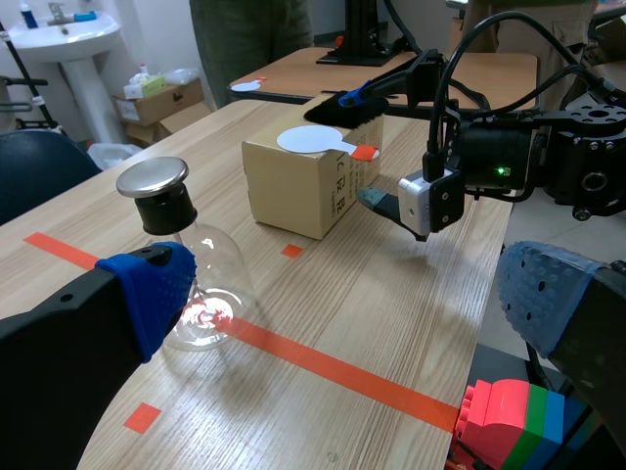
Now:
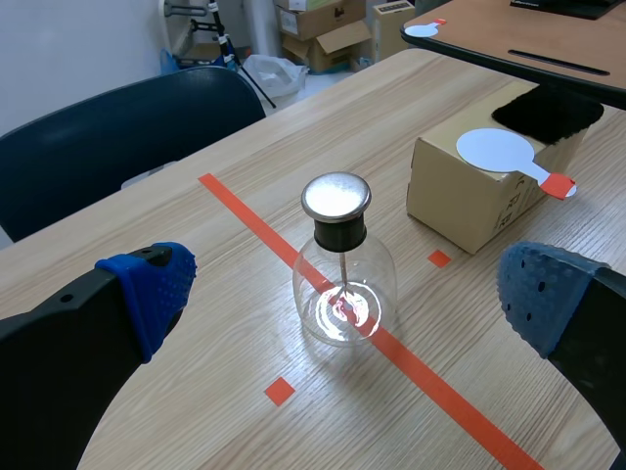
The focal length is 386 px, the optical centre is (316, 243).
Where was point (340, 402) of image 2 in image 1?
[214, 405]
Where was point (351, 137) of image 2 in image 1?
[192, 173]
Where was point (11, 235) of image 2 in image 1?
out of view
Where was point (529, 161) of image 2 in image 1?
[339, 141]
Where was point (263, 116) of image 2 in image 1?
[99, 173]
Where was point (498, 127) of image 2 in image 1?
[310, 124]
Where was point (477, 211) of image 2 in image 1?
[310, 195]
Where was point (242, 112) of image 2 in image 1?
[72, 170]
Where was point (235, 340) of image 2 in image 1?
hidden
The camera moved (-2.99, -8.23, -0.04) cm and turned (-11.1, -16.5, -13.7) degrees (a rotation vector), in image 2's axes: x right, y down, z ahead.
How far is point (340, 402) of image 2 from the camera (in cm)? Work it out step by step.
In image 1: (214, 405)
Lens distortion: small
Without the rotation = (214, 405) rotated by (11.1, 16.5, 13.7) degrees = (306, 305)
Disparity in y = 305 − 402 = -97 px
Pixels from centre = 305 − 243 = 62 px
Depth = (focal length × move down − pixels from centre × move ahead) / disparity = (386 × (-8.23) − 62 × (-0.04)) / (-97) = (-3176.78 − (-2.48)) / (-97) = -3174.3 / (-97) = 32.7 cm
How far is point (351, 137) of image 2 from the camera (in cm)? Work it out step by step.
In image 1: (192, 173)
Lens distortion: small
Without the rotation = (192, 173) rotated by (11.1, 16.5, 13.7) degrees = (332, 82)
Disparity in y = 82 − 137 = -55 px
Pixels from centre = 82 − 243 = -161 px
Depth = (focal length × move down − pixels from centre × move ahead) / disparity = (386 × (-8.23) − (-161) × (-0.04)) / (-55) = (-3176.78 − 6.44) / (-55) = -3183.22 / (-55) = 57.9 cm
